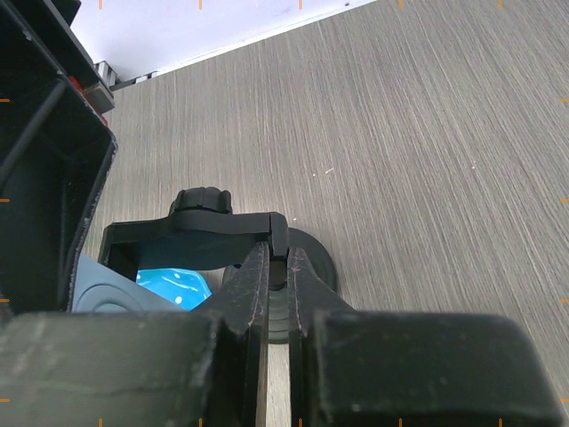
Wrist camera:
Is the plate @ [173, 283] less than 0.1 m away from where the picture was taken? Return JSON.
{"result": false}
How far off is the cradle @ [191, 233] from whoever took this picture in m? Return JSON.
{"result_m": 0.140}
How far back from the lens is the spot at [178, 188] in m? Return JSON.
{"result_m": 0.435}
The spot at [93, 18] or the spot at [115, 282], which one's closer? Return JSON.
{"result": "spot at [115, 282]"}
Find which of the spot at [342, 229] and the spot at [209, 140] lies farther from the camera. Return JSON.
{"result": "spot at [209, 140]"}
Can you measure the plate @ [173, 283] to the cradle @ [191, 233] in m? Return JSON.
{"result_m": 0.253}
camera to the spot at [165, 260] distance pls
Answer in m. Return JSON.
{"result_m": 0.158}
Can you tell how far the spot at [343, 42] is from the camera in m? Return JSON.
{"result_m": 0.454}
